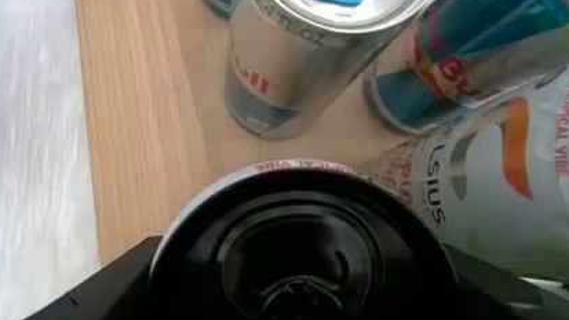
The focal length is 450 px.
Input: Camera-to-spot at x=251, y=137 range?
Output: roughly 24.0 centimetres
Input: 20 centimetres: is the spot at x=564, y=273 farther than that from the camera? Write 1 for yes and 0 for no.
Output: 0
Input: For this image, determine the depth of the spot at x=145, y=72.
Output: roughly 23.5 centimetres
Input: Checking: how far is the spot at x=145, y=72 from the spot at x=423, y=66?
Output: roughly 13.8 centimetres
Input: Is the spot at x=201, y=262 farther from the camera than the spot at x=179, y=80? Write 1 for yes and 0 for no.
Output: 0
Input: Say the depth of the spot at x=11, y=196.
Output: roughly 25.5 centimetres
Input: Find the depth of the spot at x=423, y=66.
Output: roughly 19.4 centimetres
